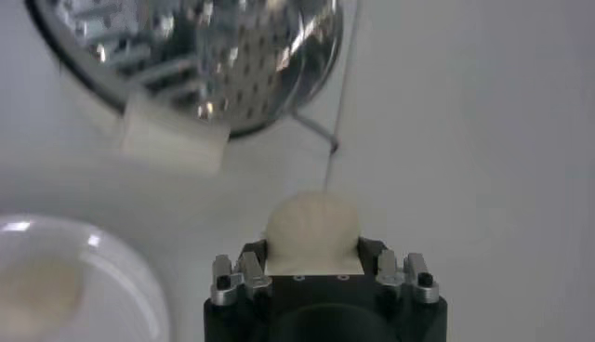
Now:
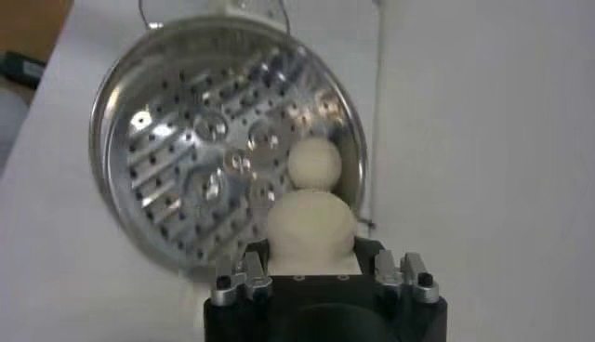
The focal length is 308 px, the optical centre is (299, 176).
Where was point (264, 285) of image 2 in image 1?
on the gripper
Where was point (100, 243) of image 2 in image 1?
[12, 95]
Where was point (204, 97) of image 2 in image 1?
out of view
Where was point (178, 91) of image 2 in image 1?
out of view
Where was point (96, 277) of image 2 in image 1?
[1, 133]
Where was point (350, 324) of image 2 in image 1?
on the gripper
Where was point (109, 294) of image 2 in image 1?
[18, 156]
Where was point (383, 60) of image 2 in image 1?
out of view
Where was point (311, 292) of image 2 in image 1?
on the gripper
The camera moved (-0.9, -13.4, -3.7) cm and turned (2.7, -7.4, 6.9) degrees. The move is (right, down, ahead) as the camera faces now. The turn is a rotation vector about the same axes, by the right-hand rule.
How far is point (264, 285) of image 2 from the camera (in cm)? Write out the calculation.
Match in image 1: it moves with the camera, so can't triangulate
Estimated depth ~ 15.1 cm
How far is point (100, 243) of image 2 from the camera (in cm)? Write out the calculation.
Match in image 1: (12, 95)
Lens distortion: small
Without the rotation = (12, 95) rotated by (-2.7, 7.4, -6.9) degrees = (75, 147)
Parallax in y = 147 - 243 = -96 px
Pixels from centre = 147 - 176 = -29 px
Depth = (focal length * move down - pixels from centre * move ahead) / parallax = (308 * (-13.4) - (-29) * (-3.7)) / (-96) = (-4127.2 - 107.3) / (-96) = -4234.5 / (-96) = 44.1 cm
